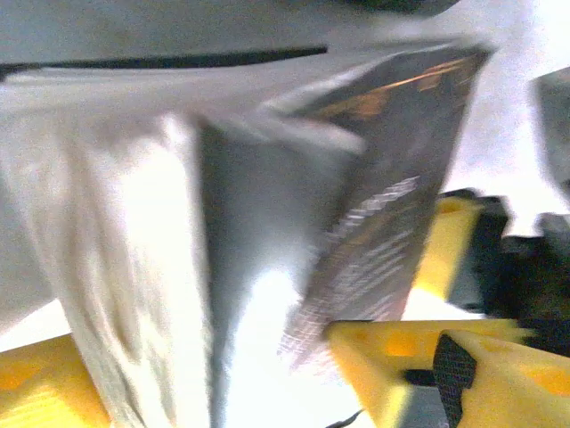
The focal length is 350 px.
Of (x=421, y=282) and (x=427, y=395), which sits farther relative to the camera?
(x=421, y=282)

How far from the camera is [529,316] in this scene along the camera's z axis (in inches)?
5.52

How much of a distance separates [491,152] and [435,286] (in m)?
0.141

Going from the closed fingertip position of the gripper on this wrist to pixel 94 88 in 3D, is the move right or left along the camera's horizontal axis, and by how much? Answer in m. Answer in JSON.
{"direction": "left", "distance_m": 0.053}

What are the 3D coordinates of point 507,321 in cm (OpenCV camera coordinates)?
(7.3, 3.4, 11.1)

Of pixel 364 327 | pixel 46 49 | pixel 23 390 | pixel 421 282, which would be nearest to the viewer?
pixel 23 390

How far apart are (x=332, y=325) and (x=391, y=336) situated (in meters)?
0.022

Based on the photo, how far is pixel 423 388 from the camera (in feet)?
0.330

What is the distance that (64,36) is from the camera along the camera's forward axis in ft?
0.307

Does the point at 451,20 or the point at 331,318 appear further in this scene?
the point at 451,20

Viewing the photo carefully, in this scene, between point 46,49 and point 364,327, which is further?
point 364,327

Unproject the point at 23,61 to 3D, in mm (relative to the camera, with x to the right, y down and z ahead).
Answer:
(-66, -40, 89)

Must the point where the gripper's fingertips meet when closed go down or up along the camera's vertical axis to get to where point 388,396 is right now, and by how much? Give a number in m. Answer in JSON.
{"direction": "down", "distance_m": 0.020}

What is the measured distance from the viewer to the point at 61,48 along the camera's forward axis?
0.094 meters

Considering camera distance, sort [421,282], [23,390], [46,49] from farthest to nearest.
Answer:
[421,282], [46,49], [23,390]

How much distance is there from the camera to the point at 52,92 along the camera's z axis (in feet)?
0.303

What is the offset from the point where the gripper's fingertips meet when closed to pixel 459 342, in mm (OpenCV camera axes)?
(42, -4, -11)

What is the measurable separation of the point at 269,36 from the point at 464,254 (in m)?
0.134

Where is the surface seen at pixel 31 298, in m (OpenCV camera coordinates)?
(-0.074, 0.024, 0.103)

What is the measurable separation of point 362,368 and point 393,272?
0.045 m

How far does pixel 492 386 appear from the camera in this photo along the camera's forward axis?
0.070m

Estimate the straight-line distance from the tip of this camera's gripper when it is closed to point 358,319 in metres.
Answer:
0.060

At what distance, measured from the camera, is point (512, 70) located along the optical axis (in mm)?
258

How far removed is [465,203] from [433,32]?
0.319ft

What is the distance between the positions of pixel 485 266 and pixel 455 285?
19mm

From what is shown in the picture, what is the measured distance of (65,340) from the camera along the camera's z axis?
0.080 m

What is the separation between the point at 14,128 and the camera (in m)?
0.087
